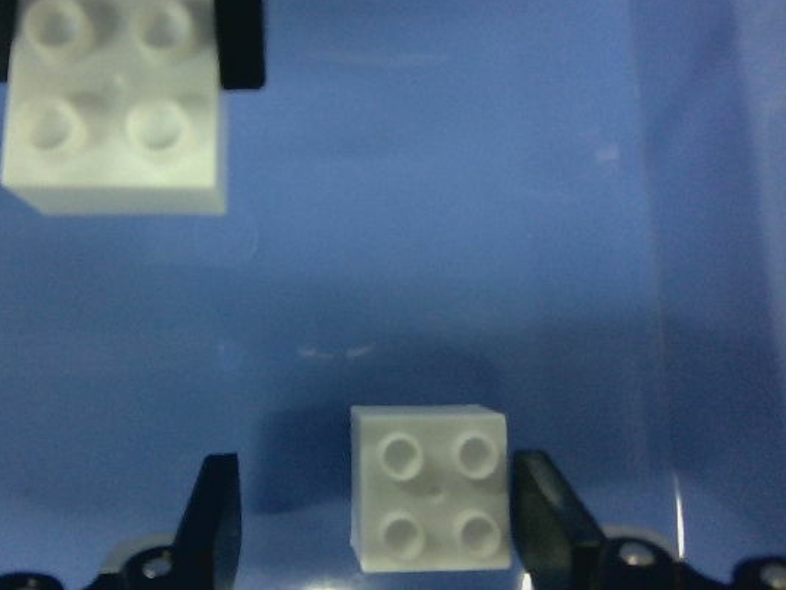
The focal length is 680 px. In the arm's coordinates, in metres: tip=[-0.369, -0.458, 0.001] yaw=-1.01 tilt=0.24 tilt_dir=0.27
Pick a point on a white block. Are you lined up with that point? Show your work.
White block: at (429, 464)
Where the gripper would land: (374, 484)
Error right in the image ≈ 0.009 m
Error up in the image ≈ 0.009 m
Image right, in the arm's axes = (cos(yaw), sin(yaw)) = (cos(-1.01), sin(-1.01)) = (0.532, -0.847)
Image up, in the arm's axes = (-sin(yaw), cos(yaw)) = (0.847, 0.532)
Move = error right * image right + error up * image up = 0.009 * (0.532, -0.847) + 0.009 * (0.847, 0.532) = (0.012, -0.003) m
Target = tip + move = (-0.369, -0.458) + (0.012, -0.003) = (-0.357, -0.461) m
Distance to move = sqrt(0.012^2 + (-0.003)^2) = 0.012 m
Lined up (within 0.02 m)? 0.012 < 0.02, so yes
